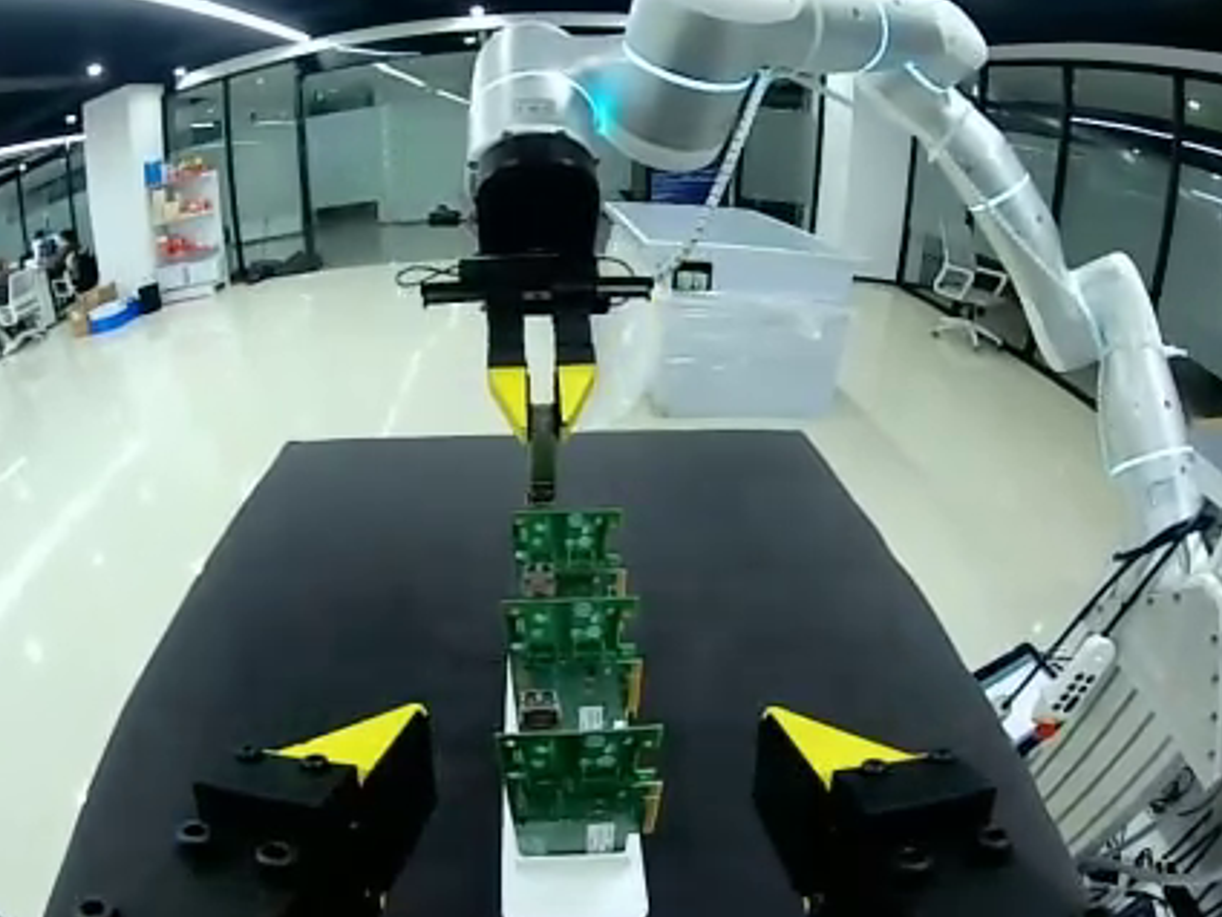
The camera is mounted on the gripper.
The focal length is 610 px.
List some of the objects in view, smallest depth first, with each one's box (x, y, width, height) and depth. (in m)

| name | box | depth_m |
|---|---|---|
| green circuit board | [499, 724, 164, 132] | 0.243 |
| green circuit board | [504, 597, 133, 66] | 0.291 |
| green circuit board | [510, 657, 133, 75] | 0.309 |
| green circuit board | [513, 510, 112, 87] | 0.354 |
| white power strip | [1035, 634, 80, 90] | 0.522 |
| clear plastic bin | [648, 291, 205, 127] | 2.455 |
| white office chair | [925, 228, 84, 121] | 3.867 |

